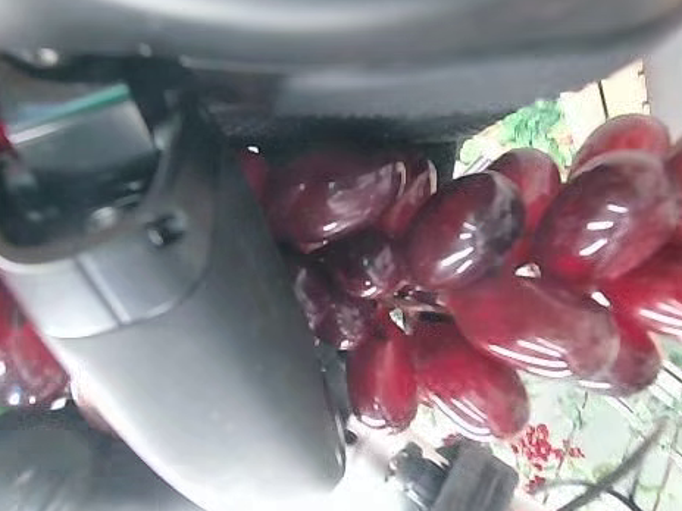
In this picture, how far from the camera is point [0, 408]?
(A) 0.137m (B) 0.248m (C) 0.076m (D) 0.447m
(C) 0.076m

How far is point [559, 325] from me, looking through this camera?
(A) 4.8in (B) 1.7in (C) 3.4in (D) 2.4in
(C) 3.4in

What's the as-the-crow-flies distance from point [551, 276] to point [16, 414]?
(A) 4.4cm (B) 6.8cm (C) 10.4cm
(C) 10.4cm

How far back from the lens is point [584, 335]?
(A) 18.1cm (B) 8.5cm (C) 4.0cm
(B) 8.5cm

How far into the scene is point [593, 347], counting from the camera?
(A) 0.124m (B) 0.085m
(B) 0.085m

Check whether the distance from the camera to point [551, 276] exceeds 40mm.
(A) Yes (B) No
(A) Yes

